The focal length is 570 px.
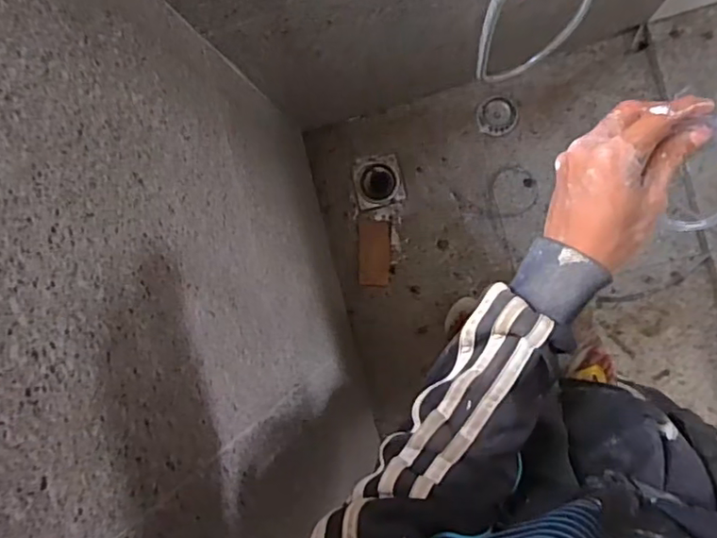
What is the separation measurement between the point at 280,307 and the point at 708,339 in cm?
98.2

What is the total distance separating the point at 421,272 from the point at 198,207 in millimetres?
800

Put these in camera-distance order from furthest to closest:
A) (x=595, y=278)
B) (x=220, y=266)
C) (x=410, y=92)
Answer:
(x=410, y=92), (x=220, y=266), (x=595, y=278)

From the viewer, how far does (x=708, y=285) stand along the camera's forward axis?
1255mm

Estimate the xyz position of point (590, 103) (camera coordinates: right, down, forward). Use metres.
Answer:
(0.531, -0.380, 1.308)

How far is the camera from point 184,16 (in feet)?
2.458

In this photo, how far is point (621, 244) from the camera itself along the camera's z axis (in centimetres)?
36.3

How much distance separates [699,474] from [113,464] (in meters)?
0.419

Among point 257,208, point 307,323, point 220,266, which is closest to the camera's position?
point 220,266

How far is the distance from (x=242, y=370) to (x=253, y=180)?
34.9 centimetres

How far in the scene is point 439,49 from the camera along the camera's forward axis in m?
1.108

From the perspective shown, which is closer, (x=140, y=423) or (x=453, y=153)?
(x=140, y=423)

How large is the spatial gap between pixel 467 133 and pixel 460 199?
0.154 meters

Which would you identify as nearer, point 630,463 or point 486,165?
point 630,463

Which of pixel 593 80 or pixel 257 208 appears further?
pixel 593 80

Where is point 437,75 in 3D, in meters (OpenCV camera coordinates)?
(0.163, -0.402, 1.182)

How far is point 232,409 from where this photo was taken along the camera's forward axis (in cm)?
59.1

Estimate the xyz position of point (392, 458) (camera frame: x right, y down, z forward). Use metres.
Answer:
(0.022, 0.124, 0.372)

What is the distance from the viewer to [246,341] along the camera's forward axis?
0.686 meters

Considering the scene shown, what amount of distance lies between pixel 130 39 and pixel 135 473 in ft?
1.385

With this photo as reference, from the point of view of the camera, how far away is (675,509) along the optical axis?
14.64 inches

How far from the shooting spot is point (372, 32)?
3.117ft

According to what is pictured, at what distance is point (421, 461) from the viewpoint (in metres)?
0.369
